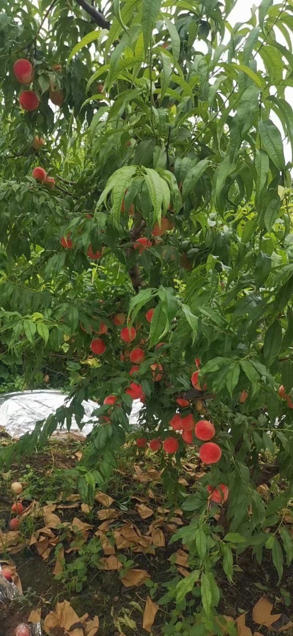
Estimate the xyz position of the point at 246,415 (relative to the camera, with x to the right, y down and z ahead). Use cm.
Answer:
(34, 33, 153)

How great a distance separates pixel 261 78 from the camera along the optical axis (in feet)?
2.27

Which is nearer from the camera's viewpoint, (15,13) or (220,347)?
(220,347)

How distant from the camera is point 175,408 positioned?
1470 millimetres

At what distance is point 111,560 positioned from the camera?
1.88 meters

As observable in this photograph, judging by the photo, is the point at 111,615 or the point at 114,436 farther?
the point at 111,615

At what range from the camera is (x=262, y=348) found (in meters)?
1.17

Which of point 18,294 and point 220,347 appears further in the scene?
point 18,294

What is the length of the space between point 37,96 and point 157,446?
1.39 metres

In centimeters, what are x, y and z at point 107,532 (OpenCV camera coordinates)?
(-17, 95, 201)

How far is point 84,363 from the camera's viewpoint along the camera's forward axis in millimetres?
2316

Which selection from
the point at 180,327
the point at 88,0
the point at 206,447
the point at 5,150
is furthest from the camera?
the point at 5,150

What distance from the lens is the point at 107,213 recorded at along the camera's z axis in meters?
1.25

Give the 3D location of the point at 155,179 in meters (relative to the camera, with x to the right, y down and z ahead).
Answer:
(0.01, -0.21, 0.69)

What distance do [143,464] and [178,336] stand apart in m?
1.96

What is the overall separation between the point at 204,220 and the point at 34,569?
1561mm

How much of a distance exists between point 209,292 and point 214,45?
0.89 metres

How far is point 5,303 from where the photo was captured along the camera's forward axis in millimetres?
1460

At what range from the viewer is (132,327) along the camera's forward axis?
1401 mm

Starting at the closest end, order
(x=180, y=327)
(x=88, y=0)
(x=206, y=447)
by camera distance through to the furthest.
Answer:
(x=180, y=327) → (x=206, y=447) → (x=88, y=0)

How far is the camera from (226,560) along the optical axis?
3.67 ft

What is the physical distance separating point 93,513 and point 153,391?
108 cm

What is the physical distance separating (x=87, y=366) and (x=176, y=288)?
0.82 metres
